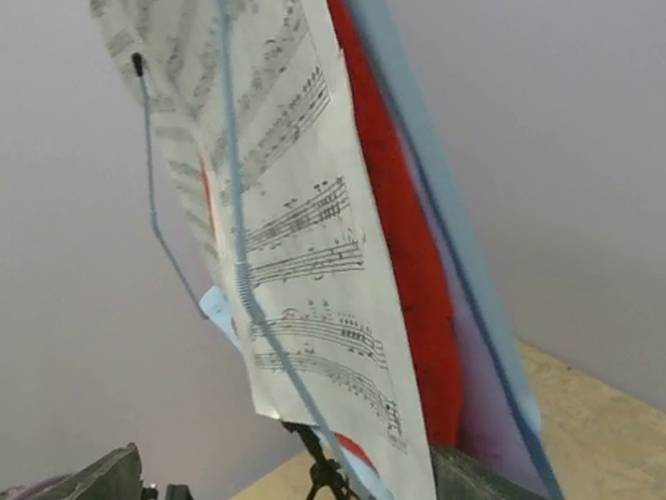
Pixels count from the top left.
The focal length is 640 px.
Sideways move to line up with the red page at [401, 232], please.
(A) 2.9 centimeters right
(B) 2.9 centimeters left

(A) 2.9 centimeters right

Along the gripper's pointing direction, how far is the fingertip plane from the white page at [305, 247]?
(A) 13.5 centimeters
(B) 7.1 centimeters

(B) 7.1 centimeters

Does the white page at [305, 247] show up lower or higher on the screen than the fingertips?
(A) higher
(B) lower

(A) higher

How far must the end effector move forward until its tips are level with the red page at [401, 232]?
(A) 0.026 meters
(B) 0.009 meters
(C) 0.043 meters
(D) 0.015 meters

(C) 0.043 meters

